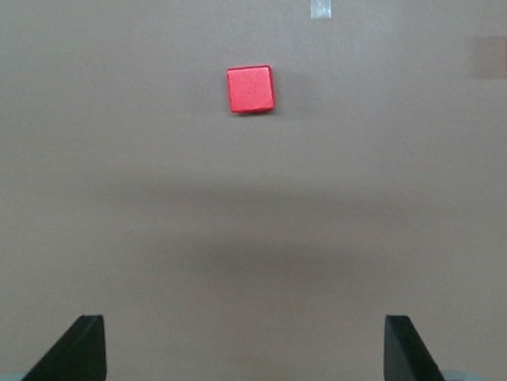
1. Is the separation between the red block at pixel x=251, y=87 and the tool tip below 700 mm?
yes
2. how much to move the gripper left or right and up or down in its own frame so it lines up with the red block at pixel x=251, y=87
left: 17 mm, up: 96 mm
